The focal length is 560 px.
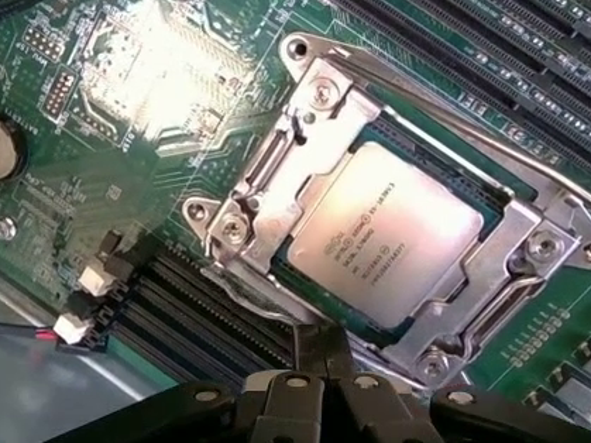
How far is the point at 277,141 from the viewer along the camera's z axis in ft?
0.491

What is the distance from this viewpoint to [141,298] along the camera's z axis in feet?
0.577

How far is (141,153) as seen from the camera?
0.165 meters

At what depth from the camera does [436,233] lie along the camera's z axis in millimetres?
147

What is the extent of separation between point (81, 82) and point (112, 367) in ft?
0.306

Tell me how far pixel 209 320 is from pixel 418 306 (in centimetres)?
6.4

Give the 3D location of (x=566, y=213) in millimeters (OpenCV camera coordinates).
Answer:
(69, -2, 144)

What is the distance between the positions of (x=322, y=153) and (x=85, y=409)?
0.381 feet

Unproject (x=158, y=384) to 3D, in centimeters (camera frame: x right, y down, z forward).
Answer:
(-4.6, 5.4, 18.6)

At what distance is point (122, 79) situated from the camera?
159 mm

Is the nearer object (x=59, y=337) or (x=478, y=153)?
(x=478, y=153)

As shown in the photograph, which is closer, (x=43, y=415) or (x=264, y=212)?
(x=264, y=212)

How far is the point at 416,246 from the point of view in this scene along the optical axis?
0.149m

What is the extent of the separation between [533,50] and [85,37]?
4.78 inches

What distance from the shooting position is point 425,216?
0.146 meters

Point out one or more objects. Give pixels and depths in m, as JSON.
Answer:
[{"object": "cpu", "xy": [385, 232], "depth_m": 0.149}]

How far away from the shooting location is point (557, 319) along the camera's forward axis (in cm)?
15.5

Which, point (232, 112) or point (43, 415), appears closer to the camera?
point (232, 112)
